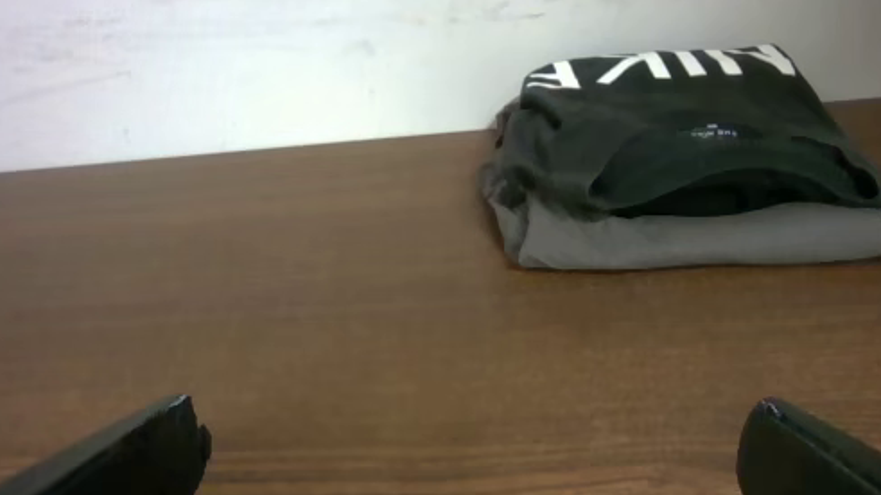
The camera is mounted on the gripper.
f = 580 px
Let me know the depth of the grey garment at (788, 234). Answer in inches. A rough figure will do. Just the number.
15
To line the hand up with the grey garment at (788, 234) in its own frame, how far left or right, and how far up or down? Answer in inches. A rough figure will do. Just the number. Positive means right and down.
(+8, +4)
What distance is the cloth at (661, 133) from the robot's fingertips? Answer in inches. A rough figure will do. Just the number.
14
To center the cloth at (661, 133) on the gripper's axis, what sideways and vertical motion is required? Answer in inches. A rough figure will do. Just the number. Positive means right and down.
(+5, +2)
